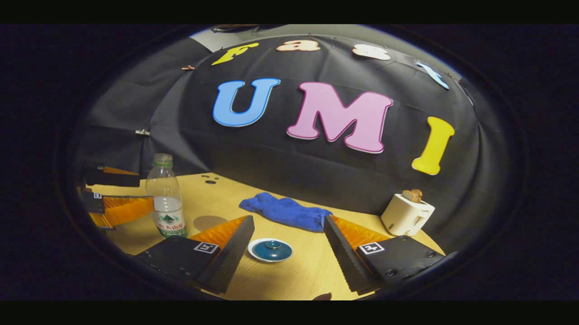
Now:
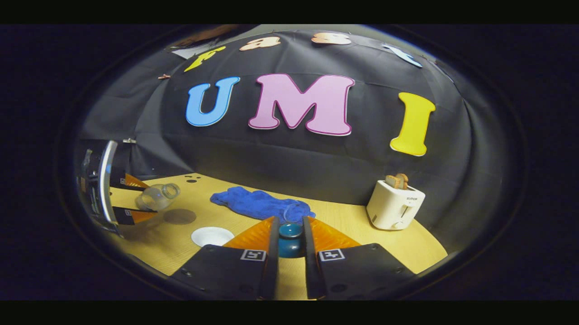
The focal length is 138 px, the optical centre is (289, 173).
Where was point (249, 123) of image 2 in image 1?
[287, 130]
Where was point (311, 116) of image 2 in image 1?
[350, 131]
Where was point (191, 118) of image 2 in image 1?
[219, 116]
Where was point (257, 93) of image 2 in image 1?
[298, 100]
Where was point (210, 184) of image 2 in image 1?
[231, 187]
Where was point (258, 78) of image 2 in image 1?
[301, 85]
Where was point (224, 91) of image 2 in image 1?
[261, 93]
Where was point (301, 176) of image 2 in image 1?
[330, 187]
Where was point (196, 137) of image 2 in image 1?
[221, 137]
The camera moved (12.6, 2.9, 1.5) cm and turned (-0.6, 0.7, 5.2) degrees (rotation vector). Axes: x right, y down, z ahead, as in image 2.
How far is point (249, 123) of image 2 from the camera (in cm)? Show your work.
Same point in image 1: (287, 130)
Lens distortion: too large to triangulate
Depth by eye ≈ 50.2 cm
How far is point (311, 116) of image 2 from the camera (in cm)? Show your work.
Same point in image 1: (350, 131)
Lens distortion: too large to triangulate
Depth by eye ≈ 44.2 cm
